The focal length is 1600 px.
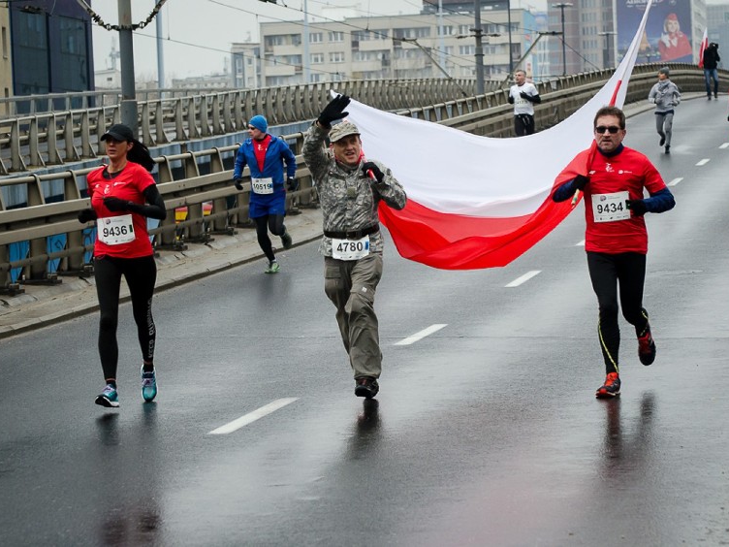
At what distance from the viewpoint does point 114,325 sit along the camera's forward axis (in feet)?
35.6

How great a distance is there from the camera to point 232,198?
3117cm

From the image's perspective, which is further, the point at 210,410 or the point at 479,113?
the point at 479,113

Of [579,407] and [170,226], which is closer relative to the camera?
[579,407]

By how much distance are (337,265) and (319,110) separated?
54.8m

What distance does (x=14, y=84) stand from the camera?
7883cm

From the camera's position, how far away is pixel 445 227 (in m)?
12.6

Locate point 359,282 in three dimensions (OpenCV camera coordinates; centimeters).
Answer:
(-4, 6, 1074)

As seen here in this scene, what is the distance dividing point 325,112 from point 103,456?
290 centimetres

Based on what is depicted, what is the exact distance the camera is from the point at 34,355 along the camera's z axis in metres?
13.9

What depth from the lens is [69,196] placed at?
20.2 m

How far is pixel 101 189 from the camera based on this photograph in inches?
433

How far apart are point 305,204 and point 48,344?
43.9 ft

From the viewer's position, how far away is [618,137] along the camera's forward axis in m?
10.6

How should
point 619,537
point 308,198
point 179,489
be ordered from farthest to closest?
point 308,198 > point 179,489 > point 619,537

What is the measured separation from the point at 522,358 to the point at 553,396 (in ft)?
5.94

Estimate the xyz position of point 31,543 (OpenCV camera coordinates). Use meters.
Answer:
(-1.48, 1.20, 7.09)

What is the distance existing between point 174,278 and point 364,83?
5740 cm

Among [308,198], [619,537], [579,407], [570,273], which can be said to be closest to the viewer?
[619,537]

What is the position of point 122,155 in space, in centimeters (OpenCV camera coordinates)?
(-167, -81, 1103)

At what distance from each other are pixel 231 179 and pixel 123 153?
12.7m

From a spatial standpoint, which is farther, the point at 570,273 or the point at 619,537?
the point at 570,273

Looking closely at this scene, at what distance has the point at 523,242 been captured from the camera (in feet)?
40.9
